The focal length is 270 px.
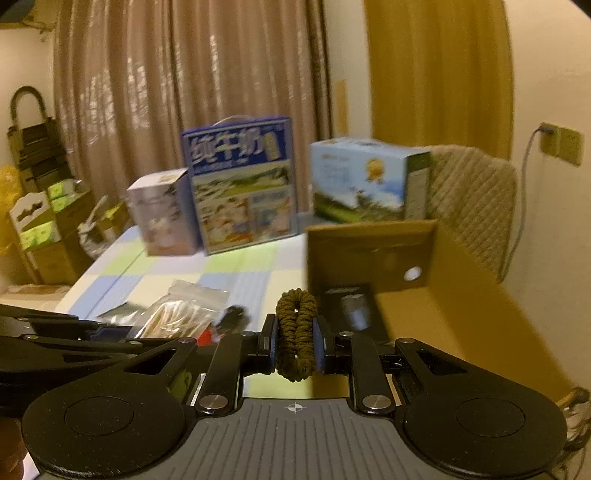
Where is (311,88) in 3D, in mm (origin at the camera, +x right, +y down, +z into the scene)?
(83, -790, 1300)

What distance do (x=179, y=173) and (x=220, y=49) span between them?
44.59 inches

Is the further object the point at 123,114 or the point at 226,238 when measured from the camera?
the point at 123,114

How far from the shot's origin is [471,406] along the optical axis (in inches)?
1.84

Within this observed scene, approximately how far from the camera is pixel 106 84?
1235 millimetres

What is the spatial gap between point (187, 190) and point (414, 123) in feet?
1.993

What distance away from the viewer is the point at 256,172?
566 millimetres

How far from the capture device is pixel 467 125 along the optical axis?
25.94 inches

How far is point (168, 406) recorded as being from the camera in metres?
0.050

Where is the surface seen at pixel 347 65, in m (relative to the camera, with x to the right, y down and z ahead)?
(0.185, -0.625, 0.847)

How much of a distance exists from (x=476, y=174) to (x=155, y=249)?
890 mm

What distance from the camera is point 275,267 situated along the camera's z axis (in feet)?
1.814

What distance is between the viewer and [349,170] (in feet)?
1.993

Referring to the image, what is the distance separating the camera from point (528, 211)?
0.637 m

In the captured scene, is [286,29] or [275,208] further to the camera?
[286,29]

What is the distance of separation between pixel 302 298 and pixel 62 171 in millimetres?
2180

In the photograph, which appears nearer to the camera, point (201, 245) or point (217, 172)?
point (217, 172)

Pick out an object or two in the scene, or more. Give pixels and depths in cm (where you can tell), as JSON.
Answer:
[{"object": "padded chair", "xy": [474, 206], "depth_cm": 70.4}, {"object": "brown braided hair tie", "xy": [296, 333]}, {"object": "open cardboard box", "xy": [425, 295], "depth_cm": 42.9}]
